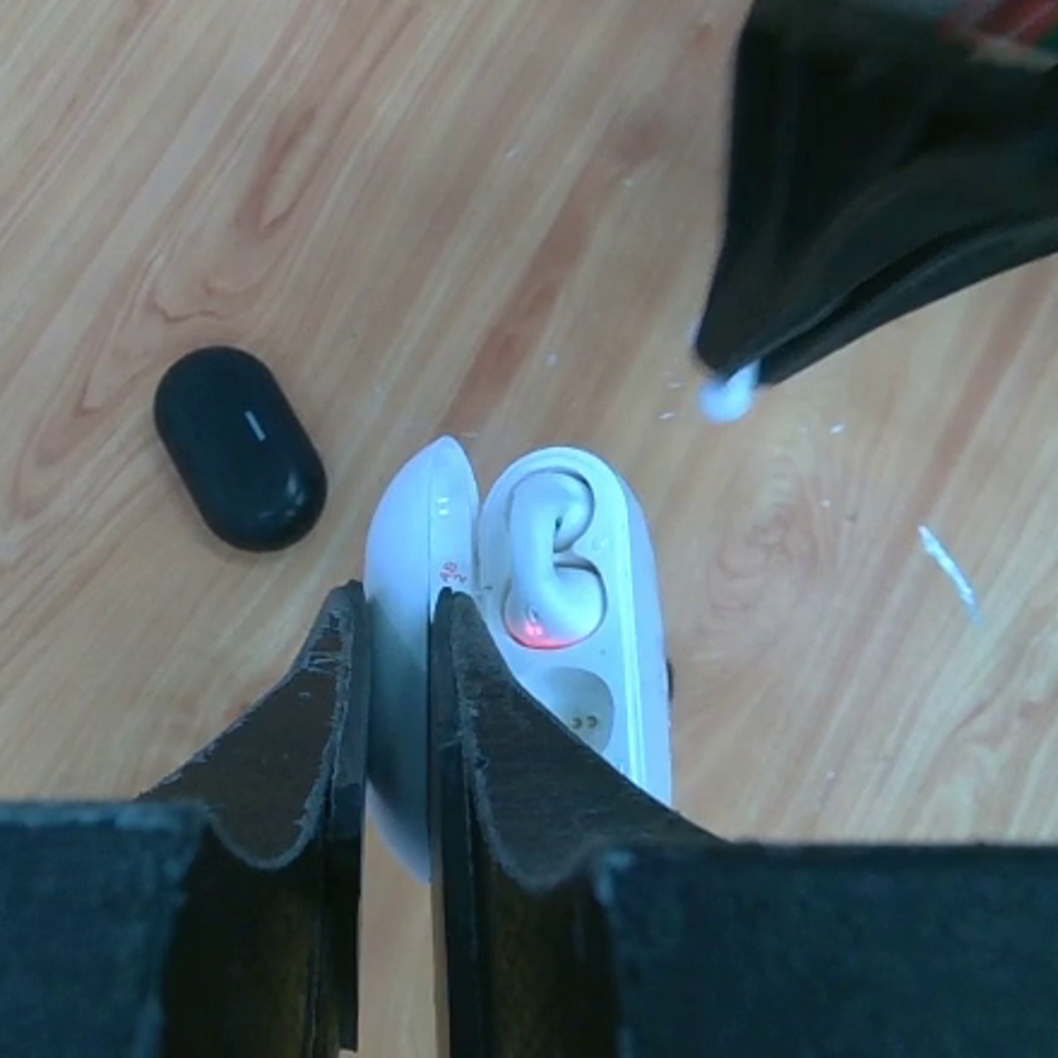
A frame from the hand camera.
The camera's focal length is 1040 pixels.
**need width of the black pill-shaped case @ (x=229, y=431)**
0.038 meters.

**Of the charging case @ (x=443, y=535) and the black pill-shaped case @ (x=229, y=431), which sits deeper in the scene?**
The black pill-shaped case.

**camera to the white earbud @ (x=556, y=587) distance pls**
0.150 meters.

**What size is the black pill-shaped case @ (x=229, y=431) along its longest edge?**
0.066 meters.

